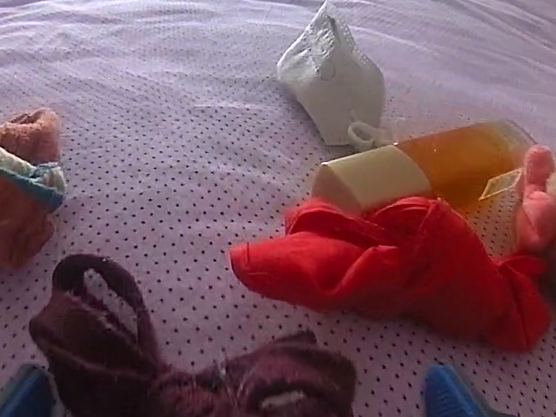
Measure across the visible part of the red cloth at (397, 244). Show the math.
Actual span ~ 4.0 cm
Edge pixels: (382, 318), (408, 197)
Apparent span = sqrt((408 - 382)**2 + (318 - 197)**2) = 124 px
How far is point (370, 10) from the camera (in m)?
0.40
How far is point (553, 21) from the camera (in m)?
0.54
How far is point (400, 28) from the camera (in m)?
0.37
